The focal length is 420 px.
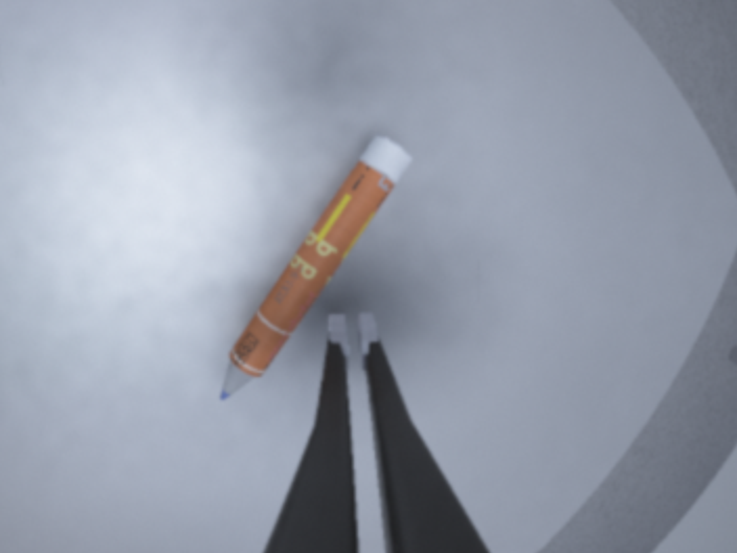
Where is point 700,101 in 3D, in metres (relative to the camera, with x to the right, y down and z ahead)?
(1.257, -0.624, 1.137)

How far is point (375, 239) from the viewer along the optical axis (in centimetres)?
15.8

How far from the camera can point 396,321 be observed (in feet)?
0.568

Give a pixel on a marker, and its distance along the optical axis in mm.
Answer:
(315, 260), 138 mm

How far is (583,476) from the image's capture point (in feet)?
0.900

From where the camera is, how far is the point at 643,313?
22.9 cm

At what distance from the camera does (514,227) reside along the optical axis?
17.6 centimetres

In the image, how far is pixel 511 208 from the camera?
0.172 metres

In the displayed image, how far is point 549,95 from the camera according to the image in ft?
0.528

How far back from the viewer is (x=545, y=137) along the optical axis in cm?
16.7

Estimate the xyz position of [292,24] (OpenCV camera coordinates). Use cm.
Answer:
(-2.3, -8.6, 12.3)

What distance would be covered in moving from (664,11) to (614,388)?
146.9cm

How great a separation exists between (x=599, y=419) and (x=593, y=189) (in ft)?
0.533

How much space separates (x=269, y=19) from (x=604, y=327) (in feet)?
0.744
